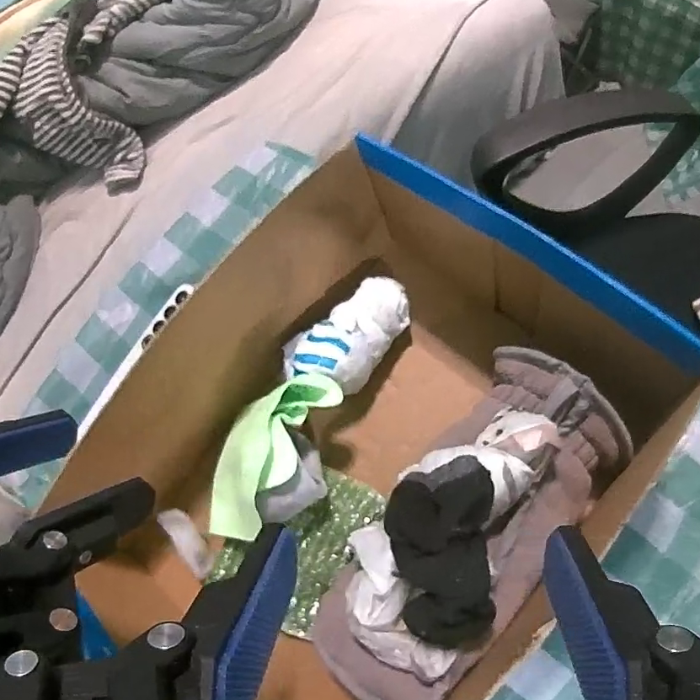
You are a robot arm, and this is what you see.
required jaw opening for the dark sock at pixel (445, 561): 39 mm
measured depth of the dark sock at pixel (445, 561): 197 mm
